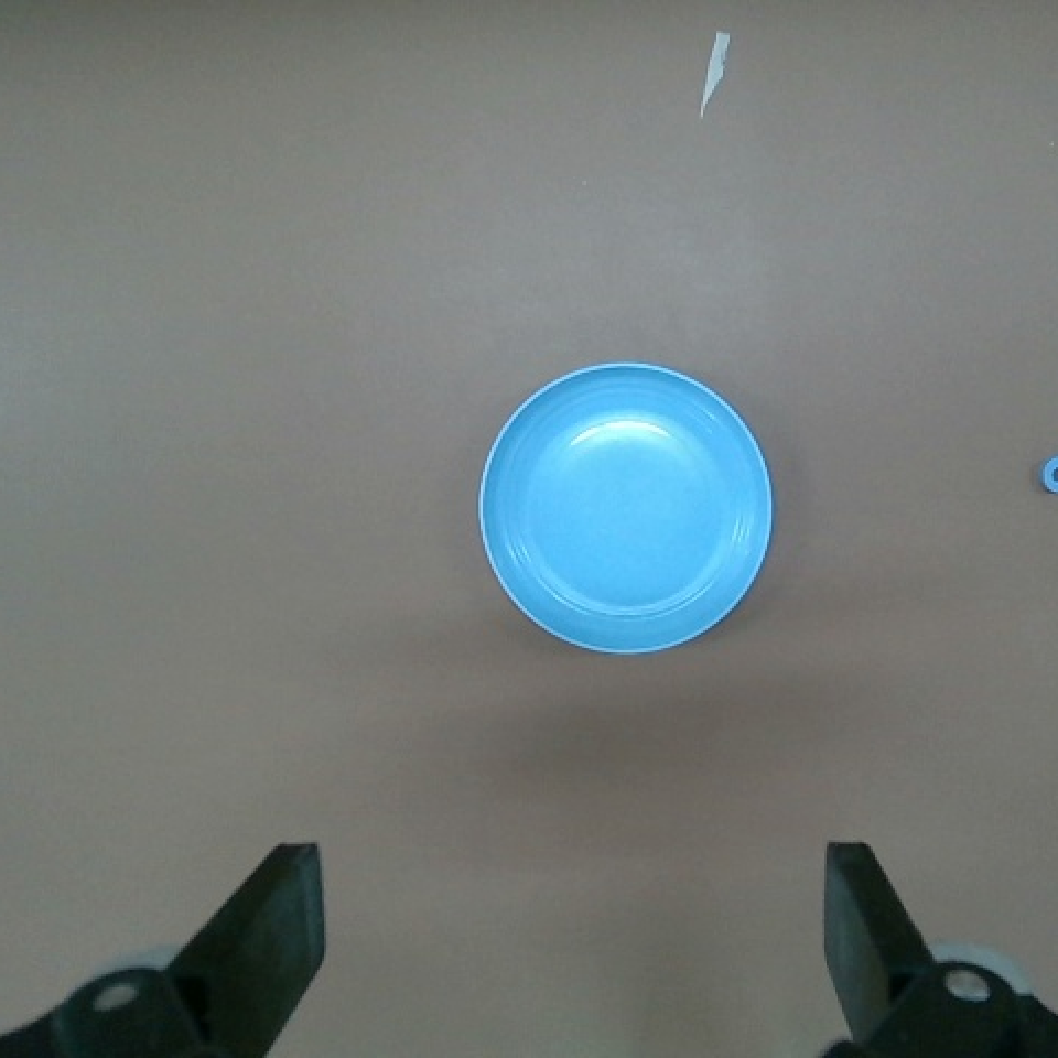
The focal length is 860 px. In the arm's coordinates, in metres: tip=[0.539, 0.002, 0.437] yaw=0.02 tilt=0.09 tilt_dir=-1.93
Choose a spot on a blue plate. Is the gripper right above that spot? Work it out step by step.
Blue plate: pixel (629, 508)
Where the gripper would land: (637, 518)
Offset right in the image ≈ -0.005 m
Offset up in the image ≈ 0.007 m
Image right, in the arm's axes = (cos(yaw), sin(yaw)) = (cos(0.02), sin(0.02)) = (1.000, 0.020)
Image up, in the arm's axes = (-sin(yaw), cos(yaw)) = (-0.020, 1.000)
Move = offset right × image right + offset up × image up = -0.005 × (1.000, 0.020) + 0.007 × (-0.020, 1.000) = (-0.005, 0.007) m
Goal = tip + move = (0.539, 0.002) + (-0.005, 0.007) = (0.534, 0.009) m
Length of the move = √((-0.005)² + 0.007²) = 0.009 m
Lined up (within 0.02 m)? 0.009 < 0.02, so yes
